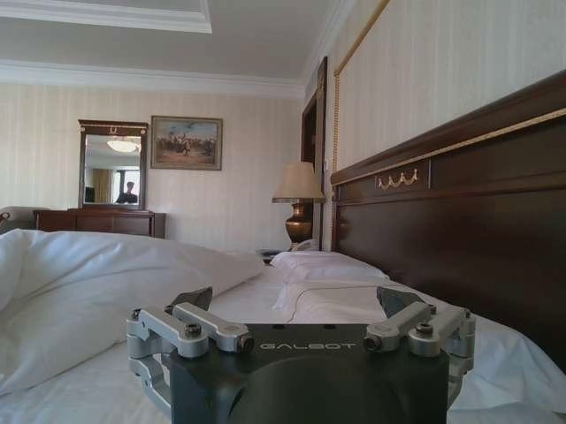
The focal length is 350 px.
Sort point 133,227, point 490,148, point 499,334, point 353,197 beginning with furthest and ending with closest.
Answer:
point 133,227, point 353,197, point 490,148, point 499,334

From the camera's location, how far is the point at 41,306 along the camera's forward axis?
2.494 ft

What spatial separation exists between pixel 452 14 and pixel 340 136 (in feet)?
4.313

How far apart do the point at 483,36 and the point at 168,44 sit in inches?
118.67

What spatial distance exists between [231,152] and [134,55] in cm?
138.0

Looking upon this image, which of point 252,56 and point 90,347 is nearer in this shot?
point 90,347

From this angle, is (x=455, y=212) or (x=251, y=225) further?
(x=251, y=225)

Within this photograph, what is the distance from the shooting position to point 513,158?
783mm

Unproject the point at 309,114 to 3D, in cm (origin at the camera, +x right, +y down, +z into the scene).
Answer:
(32.6, -110.0, 377.9)

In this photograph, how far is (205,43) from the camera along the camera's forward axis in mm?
3230

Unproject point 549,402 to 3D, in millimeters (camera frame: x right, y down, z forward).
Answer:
(432, 300, 551)

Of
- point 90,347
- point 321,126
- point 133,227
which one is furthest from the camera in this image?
point 133,227

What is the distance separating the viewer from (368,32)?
1.906m

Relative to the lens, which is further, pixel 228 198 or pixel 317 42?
pixel 228 198

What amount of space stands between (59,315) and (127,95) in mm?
3675

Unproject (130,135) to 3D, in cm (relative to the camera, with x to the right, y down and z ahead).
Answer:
(-164.7, -88.2, 381.9)

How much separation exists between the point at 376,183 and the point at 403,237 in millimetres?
365

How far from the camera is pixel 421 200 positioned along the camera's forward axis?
119.5 cm

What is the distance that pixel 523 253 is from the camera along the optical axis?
748 millimetres

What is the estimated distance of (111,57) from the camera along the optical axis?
11.645 feet

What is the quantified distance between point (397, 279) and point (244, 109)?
3131mm

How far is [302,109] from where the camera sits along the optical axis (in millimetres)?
4051

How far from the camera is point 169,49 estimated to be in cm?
336.6
